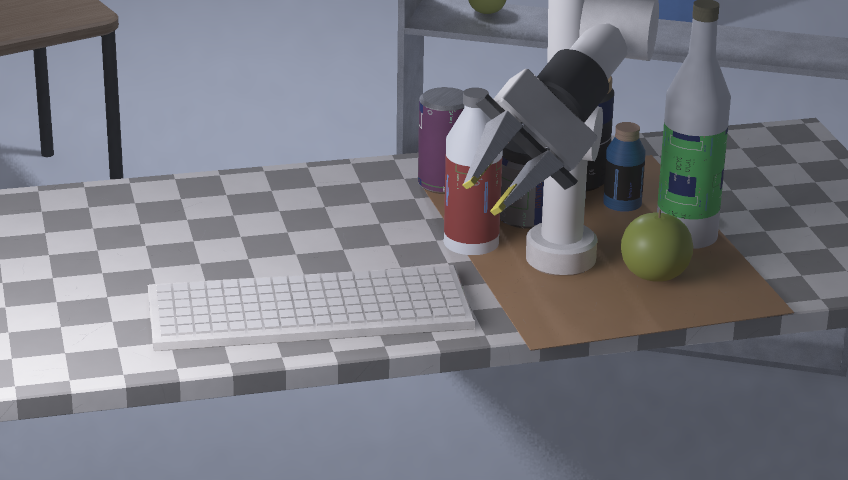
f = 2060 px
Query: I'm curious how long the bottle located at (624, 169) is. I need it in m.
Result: My estimate is 0.11 m.
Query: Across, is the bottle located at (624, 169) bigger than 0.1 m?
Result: no
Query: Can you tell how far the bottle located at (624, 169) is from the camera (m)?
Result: Looks like 2.54 m.
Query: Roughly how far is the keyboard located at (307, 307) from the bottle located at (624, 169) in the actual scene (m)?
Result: That's roughly 0.47 m.
